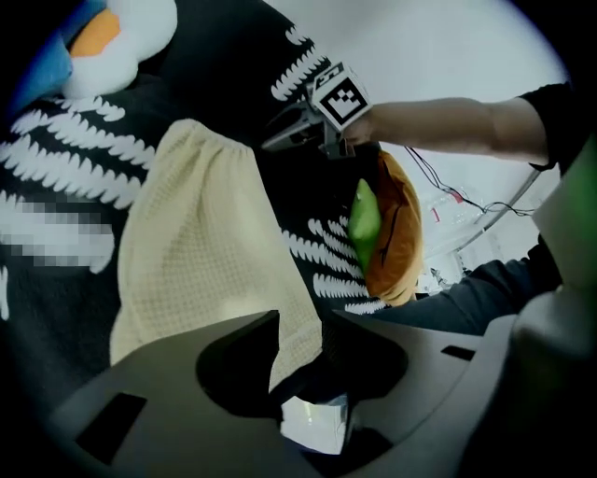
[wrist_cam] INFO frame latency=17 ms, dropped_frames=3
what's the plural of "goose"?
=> geese
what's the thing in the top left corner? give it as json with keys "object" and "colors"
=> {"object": "plush toy", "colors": ["blue", "white", "orange"]}
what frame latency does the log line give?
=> 17 ms
Please tell me the depth of the orange cushion at pixel <400, 233> as seen from the camera. Tell me briefly.
=> It's 30.9 cm away.
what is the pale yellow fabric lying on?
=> a black cloth with white leaf-like shapes
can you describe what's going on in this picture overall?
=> it's a fisheye view from a gripper over a black surface with a white leaf-like pattern, where a pale yellow piece of fabric is laid out. someone's arm reaches in from the right with a second gripper that has a black and white square marker on it. there are also some soft, plush-looking things around, one blue, white and orange and another orange-brown with a green part.
